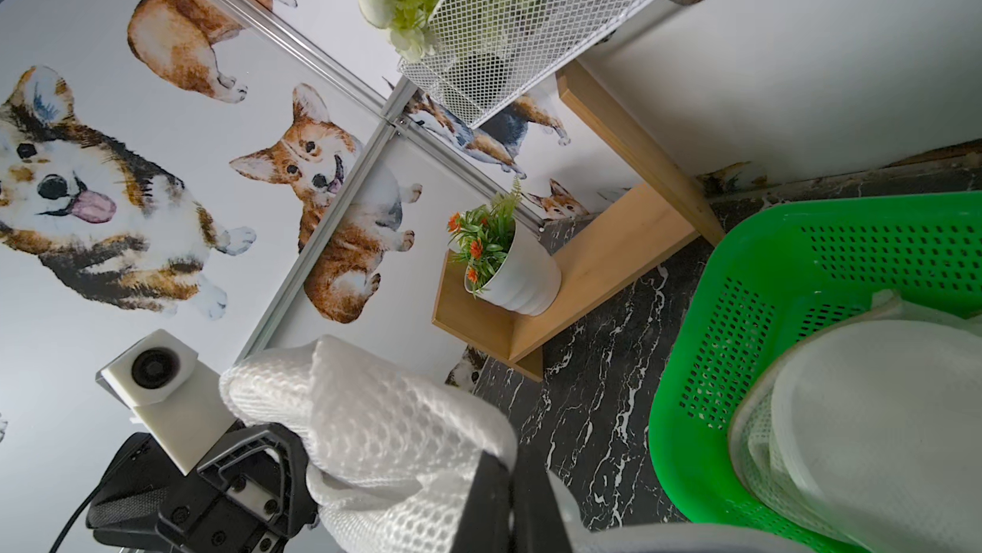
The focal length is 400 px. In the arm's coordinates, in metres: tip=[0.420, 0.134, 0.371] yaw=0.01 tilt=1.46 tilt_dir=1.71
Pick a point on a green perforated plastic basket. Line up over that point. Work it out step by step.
Green perforated plastic basket: pixel (970, 253)
Spot straight below the gripper: (514, 465)
Gap right in the image ≈ 0.159 m
Gap up in the image ≈ 0.181 m
Image right, in the arm's axes = (cos(yaw), sin(yaw)) = (cos(0.01), sin(0.01)) = (1.000, 0.010)
Image up, in the arm's axes = (-sin(yaw), cos(yaw)) = (-0.010, 1.000)
Move = gap right * image right + gap up * image up = 0.159 * (1.000, 0.010) + 0.181 * (-0.010, 1.000) = (0.157, 0.183) m
Target = tip + move = (0.420, 0.134) + (0.157, 0.183) = (0.577, 0.317) m
Distance to move = sqrt(0.157^2 + 0.183^2) = 0.241 m
Lined up before the move (within 0.02 m)? 0.241 >= 0.02, so no
